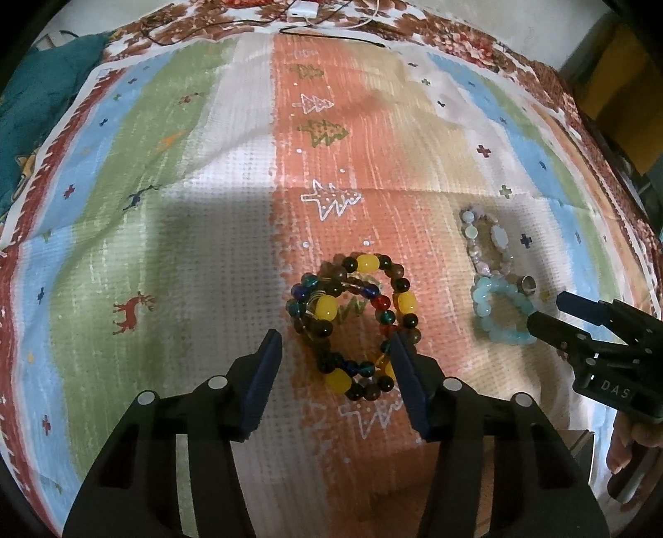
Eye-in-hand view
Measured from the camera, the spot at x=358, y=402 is 0.130 m away.
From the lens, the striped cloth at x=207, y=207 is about 0.154 m away.
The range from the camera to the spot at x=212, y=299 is 0.136 m.
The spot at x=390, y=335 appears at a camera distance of 0.148 m.
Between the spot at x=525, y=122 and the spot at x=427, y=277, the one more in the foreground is the spot at x=427, y=277.
